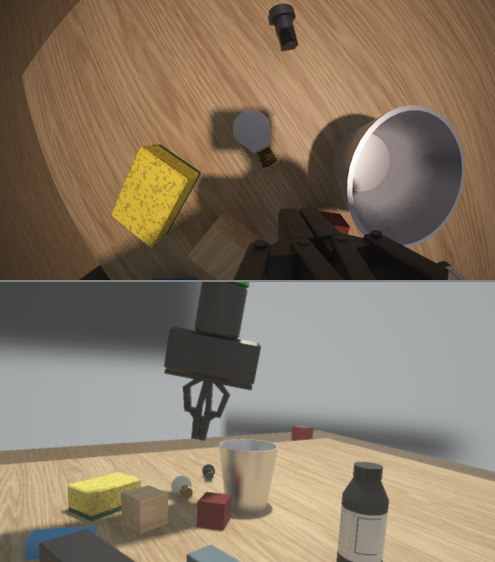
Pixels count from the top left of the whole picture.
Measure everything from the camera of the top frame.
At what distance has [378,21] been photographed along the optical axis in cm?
20.4

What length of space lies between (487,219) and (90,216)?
0.535 metres

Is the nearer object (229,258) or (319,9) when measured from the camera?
(229,258)

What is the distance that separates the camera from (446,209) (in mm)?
116

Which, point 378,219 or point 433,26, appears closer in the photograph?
point 378,219

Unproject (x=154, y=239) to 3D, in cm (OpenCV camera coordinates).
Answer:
(-8.9, 9.6, 20.2)

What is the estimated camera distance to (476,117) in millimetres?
190

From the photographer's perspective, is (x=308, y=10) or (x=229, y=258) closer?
(x=229, y=258)

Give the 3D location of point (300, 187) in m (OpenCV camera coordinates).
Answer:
(0.051, 0.045, 0.221)

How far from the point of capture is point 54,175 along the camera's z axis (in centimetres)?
26.5

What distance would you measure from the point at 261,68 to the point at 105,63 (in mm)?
192

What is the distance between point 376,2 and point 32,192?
2234 mm

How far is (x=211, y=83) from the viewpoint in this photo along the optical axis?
0.229 m

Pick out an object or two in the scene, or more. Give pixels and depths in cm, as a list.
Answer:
- cup (402, 173): 18.1 cm
- sponge (154, 192): 19.9 cm
- block (222, 247): 18.8 cm
- bulb (255, 135): 19.4 cm
- bolt (284, 24): 19.8 cm

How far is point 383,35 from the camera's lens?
205 millimetres

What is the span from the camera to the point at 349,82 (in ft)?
0.695

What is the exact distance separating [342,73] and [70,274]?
2151mm

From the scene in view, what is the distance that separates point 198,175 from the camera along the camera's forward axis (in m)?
0.228
